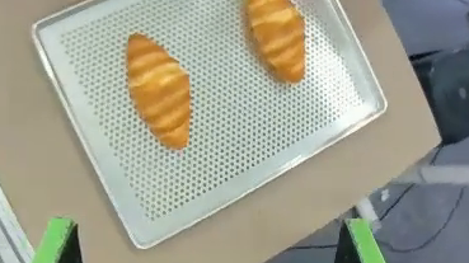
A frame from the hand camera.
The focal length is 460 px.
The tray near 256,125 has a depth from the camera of 0.597 m.
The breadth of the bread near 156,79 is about 0.068 m.
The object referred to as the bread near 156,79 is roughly 0.112 m long.
